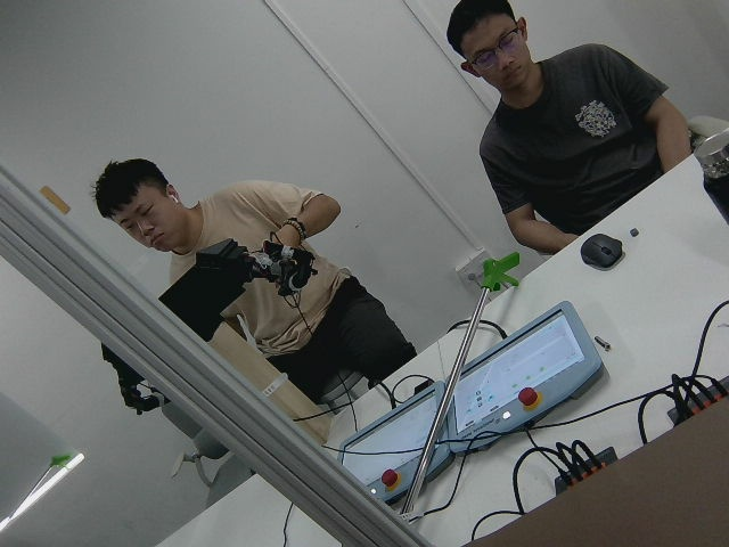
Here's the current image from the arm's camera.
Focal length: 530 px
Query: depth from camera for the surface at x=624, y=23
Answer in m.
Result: 2.132 metres.
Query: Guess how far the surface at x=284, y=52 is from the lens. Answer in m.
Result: 2.193 metres.
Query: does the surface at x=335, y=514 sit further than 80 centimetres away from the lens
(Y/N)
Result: N.
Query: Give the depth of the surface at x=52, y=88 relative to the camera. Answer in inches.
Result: 89.4 inches.
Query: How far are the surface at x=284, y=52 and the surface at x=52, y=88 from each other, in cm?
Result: 102.4 centimetres.
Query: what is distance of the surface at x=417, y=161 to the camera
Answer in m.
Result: 2.350 metres.
